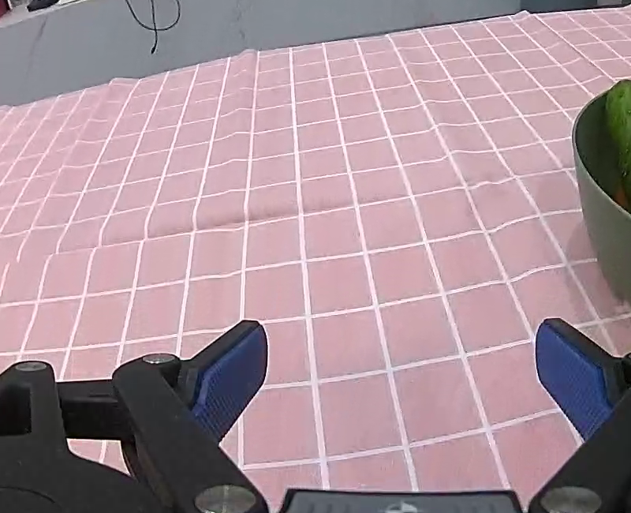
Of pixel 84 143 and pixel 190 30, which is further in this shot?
pixel 190 30

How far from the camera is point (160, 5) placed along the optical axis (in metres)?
1.607

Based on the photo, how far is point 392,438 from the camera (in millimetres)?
263

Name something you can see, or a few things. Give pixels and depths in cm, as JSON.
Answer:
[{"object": "pink checked tablecloth", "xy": [280, 216], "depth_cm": 40.9}]

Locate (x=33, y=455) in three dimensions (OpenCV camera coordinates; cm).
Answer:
(-3.7, 2.6, 6.7)

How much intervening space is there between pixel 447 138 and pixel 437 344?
0.673ft

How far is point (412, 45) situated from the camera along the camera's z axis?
609 mm

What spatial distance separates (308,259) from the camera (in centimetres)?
36.9

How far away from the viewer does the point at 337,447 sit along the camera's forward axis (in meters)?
0.265

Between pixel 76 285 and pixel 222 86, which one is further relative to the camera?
pixel 222 86

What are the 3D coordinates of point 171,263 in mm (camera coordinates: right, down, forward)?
(-97, 6, 388)

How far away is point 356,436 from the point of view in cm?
26.8

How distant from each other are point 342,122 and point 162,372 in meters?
0.413

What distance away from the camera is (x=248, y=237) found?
397 mm

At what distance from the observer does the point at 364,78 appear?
0.561 m

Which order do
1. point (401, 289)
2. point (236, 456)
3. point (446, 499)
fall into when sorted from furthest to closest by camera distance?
point (401, 289) → point (236, 456) → point (446, 499)

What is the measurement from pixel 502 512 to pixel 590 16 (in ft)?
2.342

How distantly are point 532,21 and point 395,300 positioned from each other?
1.528 feet
